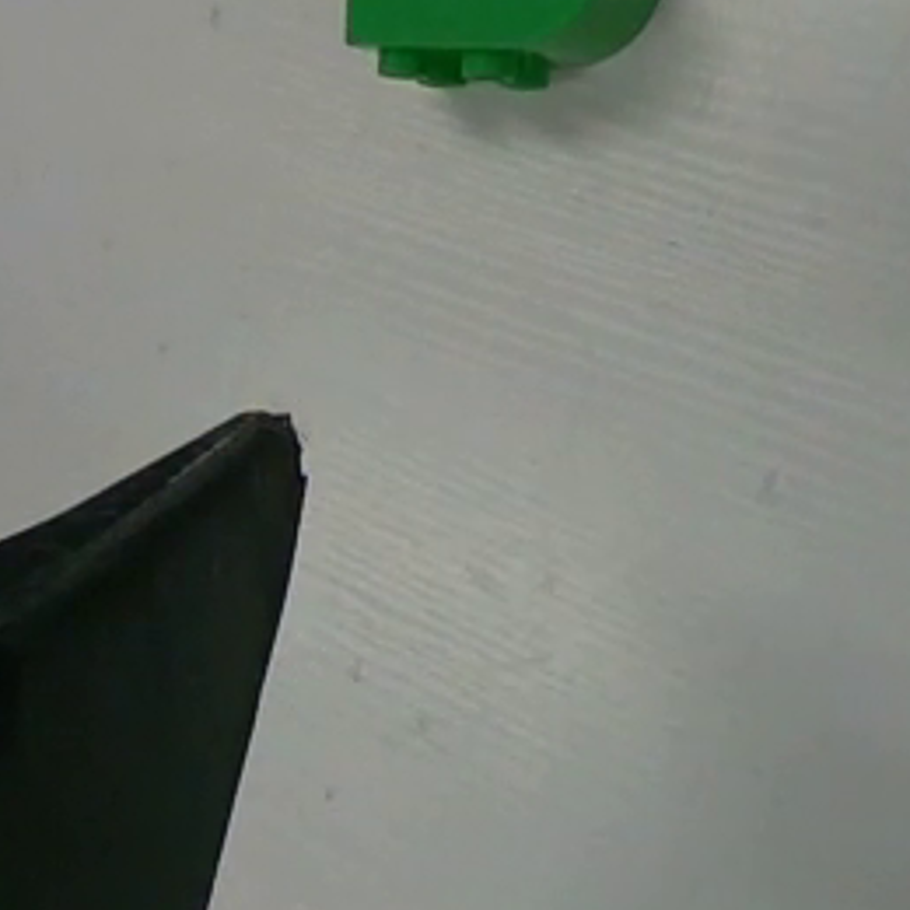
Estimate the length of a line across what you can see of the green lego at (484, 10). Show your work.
Actual size ≈ 5.2 cm
Opposite edges: (348, 10), (652, 10)
Apparent size = 652 − 348 = 304 px
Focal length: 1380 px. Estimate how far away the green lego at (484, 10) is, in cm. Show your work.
Distance from the camera = focal length × actual size ÷ apparent size = 1380 × 5.2 ÷ 304 = 23.6 cm
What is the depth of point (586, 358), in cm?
25.5
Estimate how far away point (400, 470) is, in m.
0.267
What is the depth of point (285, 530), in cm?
14.7
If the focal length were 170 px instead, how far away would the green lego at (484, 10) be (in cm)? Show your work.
Distance from the camera = focal length × actual size ÷ apparent size = 170 × 5.2 ÷ 304 = 2.9 cm
